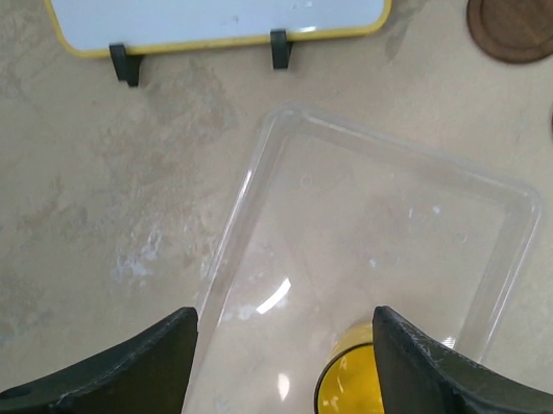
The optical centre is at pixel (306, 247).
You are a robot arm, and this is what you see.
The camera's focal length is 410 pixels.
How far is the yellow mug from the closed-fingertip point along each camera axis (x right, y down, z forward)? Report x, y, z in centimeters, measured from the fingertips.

(3.6, 8.4, 13.4)

